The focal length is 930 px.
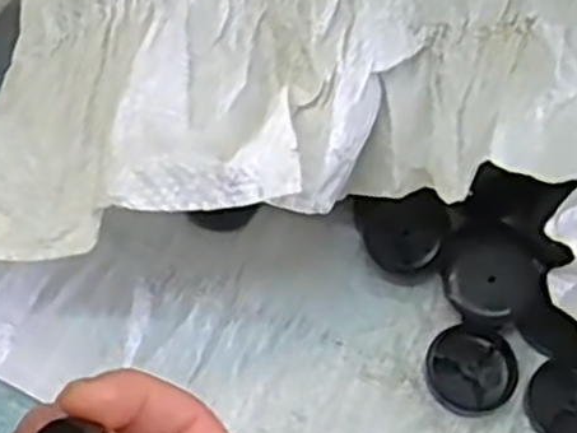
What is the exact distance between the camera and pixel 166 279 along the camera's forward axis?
0.349m

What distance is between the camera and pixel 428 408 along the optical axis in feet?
1.107

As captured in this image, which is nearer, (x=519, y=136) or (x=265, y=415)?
(x=519, y=136)

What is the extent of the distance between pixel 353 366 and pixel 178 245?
8.0cm

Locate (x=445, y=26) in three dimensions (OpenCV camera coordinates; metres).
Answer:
(0.058, -0.070, 0.348)

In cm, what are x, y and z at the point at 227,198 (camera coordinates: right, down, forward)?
(-1.8, -0.5, 27.4)

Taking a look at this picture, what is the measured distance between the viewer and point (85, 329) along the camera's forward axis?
0.339 metres

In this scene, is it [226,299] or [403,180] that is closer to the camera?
[403,180]

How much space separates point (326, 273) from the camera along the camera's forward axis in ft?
1.162

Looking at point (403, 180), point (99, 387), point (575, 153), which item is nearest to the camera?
point (99, 387)

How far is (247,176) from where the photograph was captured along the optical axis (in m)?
0.277

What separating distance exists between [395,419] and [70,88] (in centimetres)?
16.3

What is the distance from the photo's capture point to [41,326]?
0.337m

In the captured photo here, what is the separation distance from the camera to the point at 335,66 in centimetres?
30.8

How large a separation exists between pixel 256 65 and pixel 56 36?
0.252ft

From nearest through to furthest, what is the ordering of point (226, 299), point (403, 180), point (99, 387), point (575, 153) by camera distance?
point (99, 387), point (575, 153), point (403, 180), point (226, 299)

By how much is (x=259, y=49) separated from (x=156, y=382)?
5.22 inches

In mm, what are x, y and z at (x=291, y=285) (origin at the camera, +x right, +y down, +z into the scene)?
(1, 26, 352)

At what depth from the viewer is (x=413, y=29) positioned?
1.137 feet

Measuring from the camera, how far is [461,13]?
1.143ft

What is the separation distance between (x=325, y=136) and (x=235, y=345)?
9.1 centimetres

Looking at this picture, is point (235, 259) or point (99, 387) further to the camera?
point (235, 259)
